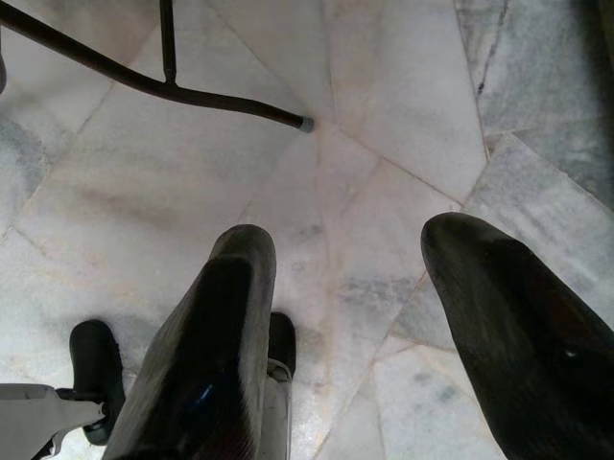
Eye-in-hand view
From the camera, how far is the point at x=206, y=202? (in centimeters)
around 66.1 cm
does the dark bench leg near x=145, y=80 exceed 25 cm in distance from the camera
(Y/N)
Y
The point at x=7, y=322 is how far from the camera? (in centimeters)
around 63.7 cm
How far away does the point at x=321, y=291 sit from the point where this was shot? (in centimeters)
around 64.9 cm
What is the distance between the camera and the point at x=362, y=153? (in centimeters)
around 67.7 cm
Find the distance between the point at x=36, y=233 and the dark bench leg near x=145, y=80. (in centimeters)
around 34.9 cm
